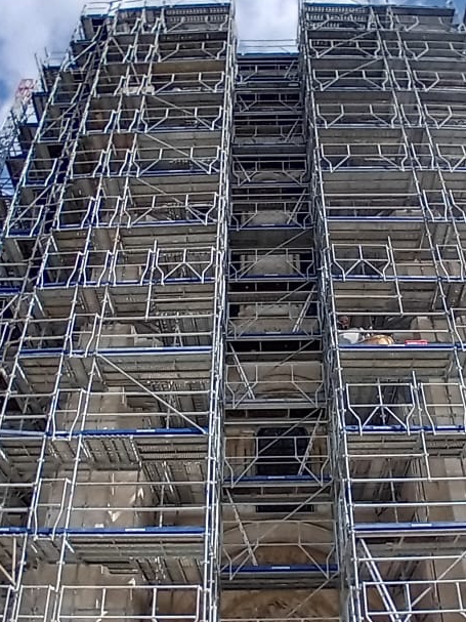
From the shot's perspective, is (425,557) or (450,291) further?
(450,291)

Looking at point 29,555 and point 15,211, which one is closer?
point 29,555

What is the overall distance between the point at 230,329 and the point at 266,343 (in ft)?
2.79

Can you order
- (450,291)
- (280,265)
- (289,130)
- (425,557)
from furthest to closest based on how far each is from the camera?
(289,130), (280,265), (450,291), (425,557)

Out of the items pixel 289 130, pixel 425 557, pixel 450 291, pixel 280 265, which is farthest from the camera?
pixel 289 130

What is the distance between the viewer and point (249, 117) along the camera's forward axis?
1870cm

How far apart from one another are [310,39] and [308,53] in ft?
2.22

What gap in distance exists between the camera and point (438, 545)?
10.2 meters

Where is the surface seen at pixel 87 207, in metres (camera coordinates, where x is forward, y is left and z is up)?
(14.74, 2.84, 2.03)

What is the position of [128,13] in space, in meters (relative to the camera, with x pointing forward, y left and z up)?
(19.47, 2.67, 7.67)

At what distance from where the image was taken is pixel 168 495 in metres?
12.4

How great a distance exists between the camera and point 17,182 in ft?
59.0

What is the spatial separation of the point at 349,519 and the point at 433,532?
1078mm

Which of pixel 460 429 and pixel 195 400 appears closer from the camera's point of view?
pixel 460 429

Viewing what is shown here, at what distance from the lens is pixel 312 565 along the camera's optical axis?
10951 mm

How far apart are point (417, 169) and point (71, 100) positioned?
8.55 meters

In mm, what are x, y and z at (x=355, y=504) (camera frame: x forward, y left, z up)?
(9610, -1643, -2583)

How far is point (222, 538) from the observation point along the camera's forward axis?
12.1m

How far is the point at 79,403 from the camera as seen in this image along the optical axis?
35.9ft

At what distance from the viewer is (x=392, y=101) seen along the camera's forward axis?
15.8 metres

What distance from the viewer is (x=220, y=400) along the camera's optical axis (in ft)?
37.4

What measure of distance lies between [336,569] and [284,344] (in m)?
4.47

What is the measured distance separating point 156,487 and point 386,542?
3682mm
